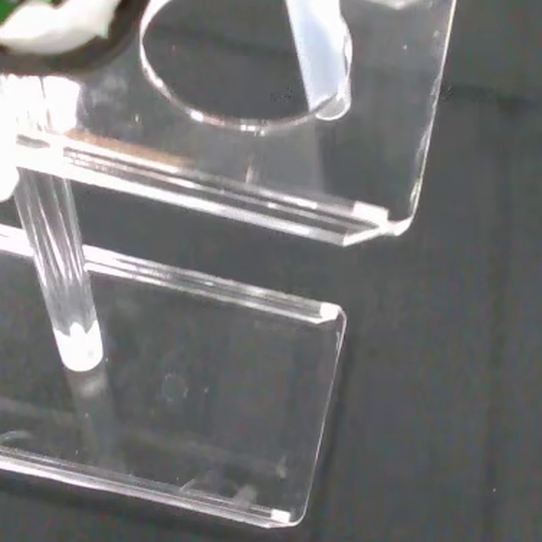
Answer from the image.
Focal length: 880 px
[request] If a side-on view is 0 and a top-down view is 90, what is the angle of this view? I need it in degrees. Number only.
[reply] 59
